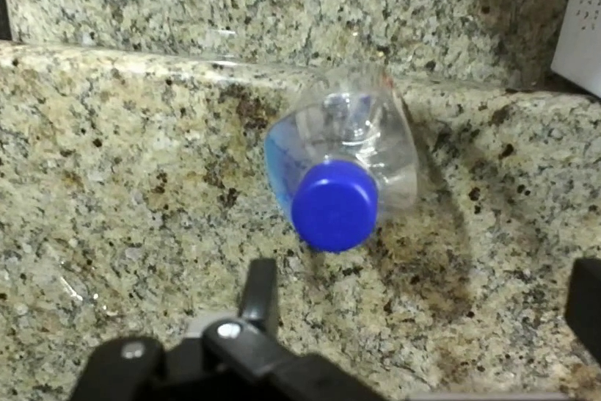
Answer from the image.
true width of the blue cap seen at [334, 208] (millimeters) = 29
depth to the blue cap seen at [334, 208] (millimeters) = 182
